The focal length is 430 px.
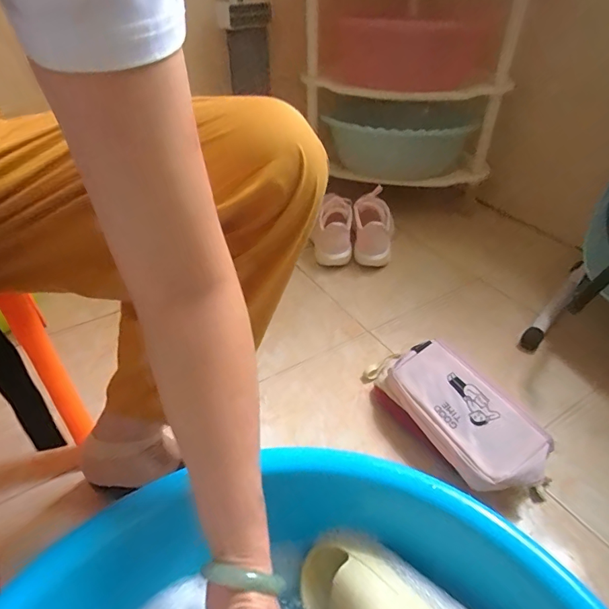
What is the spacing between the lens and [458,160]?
44.72 inches

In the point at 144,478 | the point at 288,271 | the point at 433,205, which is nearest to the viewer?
the point at 288,271

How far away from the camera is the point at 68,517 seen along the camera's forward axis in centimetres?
52.9

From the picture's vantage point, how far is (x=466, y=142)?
1.09 meters

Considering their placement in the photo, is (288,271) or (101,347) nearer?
(288,271)

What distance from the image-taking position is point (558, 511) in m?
0.53

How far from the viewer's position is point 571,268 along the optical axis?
84.7 cm

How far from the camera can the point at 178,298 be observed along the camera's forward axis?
0.28 meters

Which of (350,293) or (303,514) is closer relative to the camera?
(303,514)

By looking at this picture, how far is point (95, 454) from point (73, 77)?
1.417ft

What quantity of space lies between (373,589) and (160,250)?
327 mm

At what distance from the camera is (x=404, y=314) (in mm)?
843

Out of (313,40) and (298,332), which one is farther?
(313,40)

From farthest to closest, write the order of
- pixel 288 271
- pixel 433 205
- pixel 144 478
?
1. pixel 433 205
2. pixel 144 478
3. pixel 288 271

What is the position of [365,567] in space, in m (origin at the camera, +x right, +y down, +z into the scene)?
(0.054, 0.234, 0.383)

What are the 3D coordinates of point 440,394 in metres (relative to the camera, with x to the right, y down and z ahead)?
(0.186, 0.123, 0.589)

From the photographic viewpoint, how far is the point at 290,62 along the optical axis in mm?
967

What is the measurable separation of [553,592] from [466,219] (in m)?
0.86

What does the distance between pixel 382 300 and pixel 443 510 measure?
558 millimetres

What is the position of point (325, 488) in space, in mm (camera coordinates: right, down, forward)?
(20, 177, 414)

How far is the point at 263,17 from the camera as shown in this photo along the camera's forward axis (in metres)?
0.93

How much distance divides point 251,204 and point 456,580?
0.36m

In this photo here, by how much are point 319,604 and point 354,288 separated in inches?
23.89
